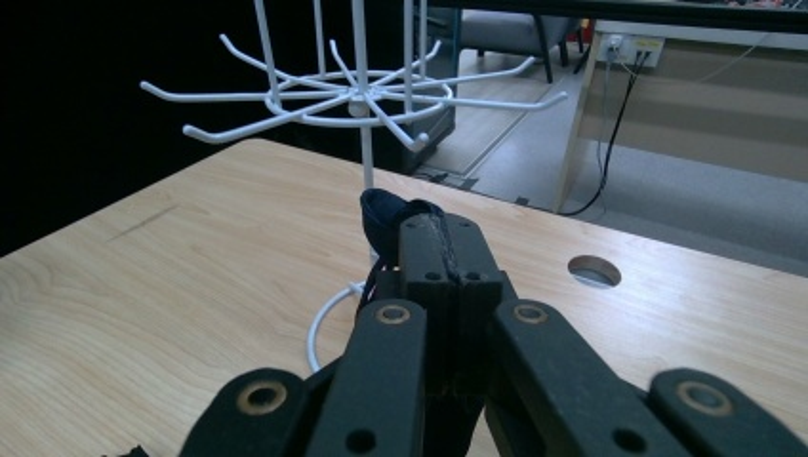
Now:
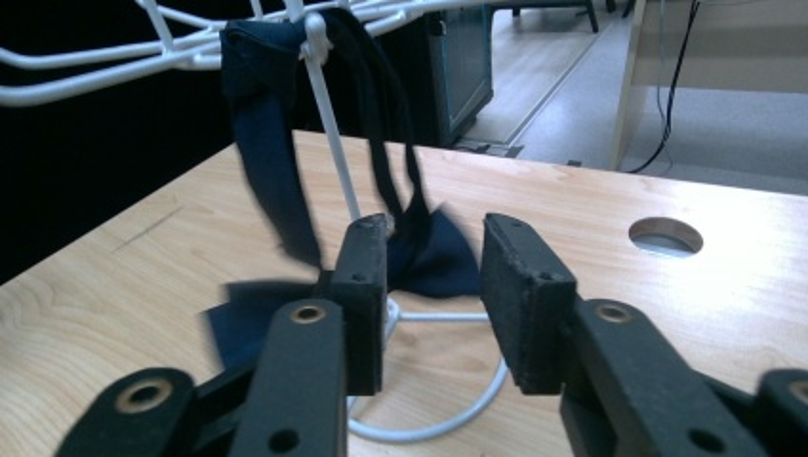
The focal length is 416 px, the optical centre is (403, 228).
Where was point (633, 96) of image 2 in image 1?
[578, 146]
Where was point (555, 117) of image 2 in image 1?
[509, 155]
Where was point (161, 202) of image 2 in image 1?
[154, 198]
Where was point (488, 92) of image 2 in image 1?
[451, 124]
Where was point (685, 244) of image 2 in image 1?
[608, 278]
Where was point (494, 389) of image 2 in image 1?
hidden
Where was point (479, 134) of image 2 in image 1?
[438, 162]
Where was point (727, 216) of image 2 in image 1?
[639, 259]
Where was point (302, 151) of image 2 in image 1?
[293, 166]
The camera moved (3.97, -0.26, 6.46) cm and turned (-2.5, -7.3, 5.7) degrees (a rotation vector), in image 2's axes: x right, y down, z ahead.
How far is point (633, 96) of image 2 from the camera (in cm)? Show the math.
Same point in image 1: (578, 146)
Lens distortion: small
Corrected for the turn = (578, 146) rotated by (2.5, 7.3, -5.7) degrees = (636, 100)
Disparity in y = 100 − 96 = 4 px, too small to triangulate
Depth ≈ 136.9 cm
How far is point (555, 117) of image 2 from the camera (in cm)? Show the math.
Same point in image 1: (509, 155)
Lens distortion: small
Corrected for the turn = (509, 155) rotated by (2.5, 7.3, -5.7) degrees = (560, 119)
Disparity in x = 560 − 555 = 5 px, too small to triangulate
Depth ≈ 187.6 cm
